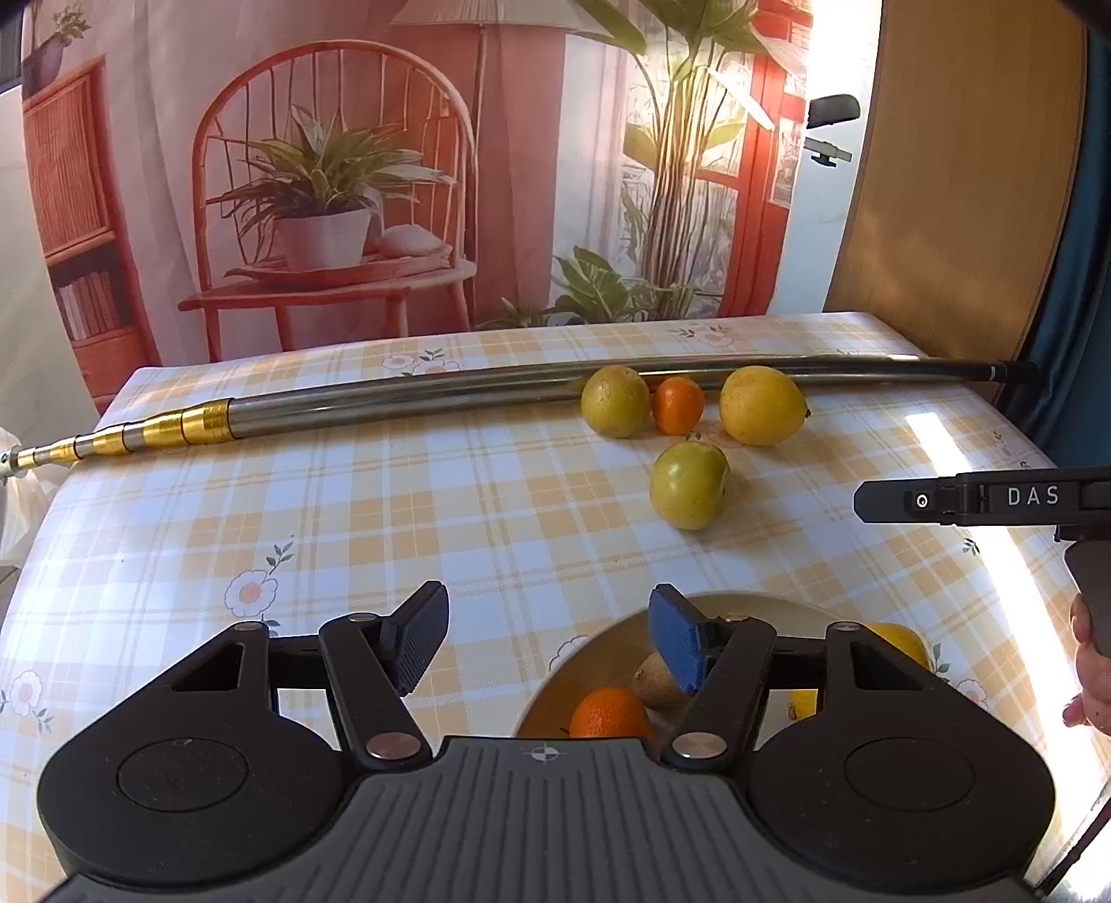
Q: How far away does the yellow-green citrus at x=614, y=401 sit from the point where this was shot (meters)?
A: 0.36 meters
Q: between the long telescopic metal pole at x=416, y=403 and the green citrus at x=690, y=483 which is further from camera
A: the long telescopic metal pole
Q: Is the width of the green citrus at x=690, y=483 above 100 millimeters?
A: no
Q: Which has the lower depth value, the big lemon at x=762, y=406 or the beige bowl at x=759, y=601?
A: the beige bowl
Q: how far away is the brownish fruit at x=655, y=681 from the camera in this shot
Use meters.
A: 0.21 meters
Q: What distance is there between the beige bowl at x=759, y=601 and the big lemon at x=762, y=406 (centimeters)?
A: 16 centimeters
